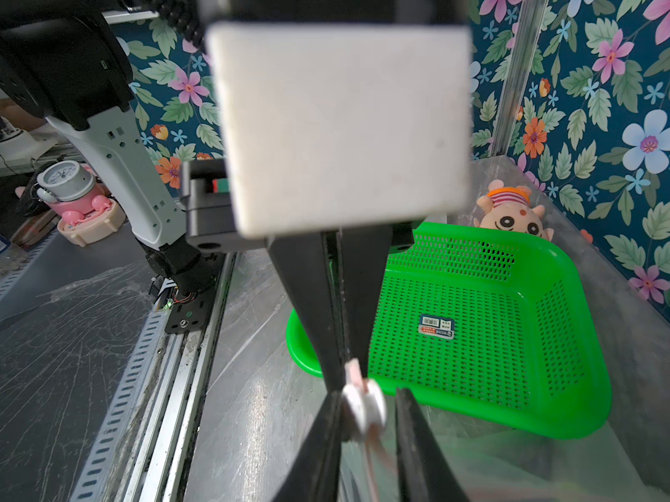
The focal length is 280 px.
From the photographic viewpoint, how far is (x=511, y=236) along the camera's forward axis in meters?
0.436

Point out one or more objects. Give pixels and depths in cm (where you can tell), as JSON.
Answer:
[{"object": "white slider", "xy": [364, 407]}, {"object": "orange hat", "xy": [509, 192], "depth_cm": 53.0}]

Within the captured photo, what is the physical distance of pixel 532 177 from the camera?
2.175 ft

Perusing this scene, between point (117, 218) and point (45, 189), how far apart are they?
0.144 m

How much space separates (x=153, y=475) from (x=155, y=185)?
0.356m

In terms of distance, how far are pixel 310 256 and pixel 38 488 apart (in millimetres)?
561

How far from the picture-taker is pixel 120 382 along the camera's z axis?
0.488 metres

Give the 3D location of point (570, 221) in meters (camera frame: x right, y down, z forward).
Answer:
(0.499, -0.058, 0.552)

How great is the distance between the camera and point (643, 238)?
42.0 cm

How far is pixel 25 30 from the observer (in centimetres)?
25.1

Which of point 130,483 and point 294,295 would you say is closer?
point 294,295

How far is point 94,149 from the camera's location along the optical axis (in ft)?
1.070

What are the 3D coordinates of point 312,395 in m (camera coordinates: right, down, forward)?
(-0.031, 0.197, 0.423)

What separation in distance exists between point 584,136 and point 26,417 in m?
1.042

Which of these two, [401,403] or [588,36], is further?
[588,36]

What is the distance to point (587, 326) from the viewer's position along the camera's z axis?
0.320 m

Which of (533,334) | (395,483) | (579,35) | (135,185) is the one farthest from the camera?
(579,35)

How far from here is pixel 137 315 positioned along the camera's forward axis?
57.3 cm
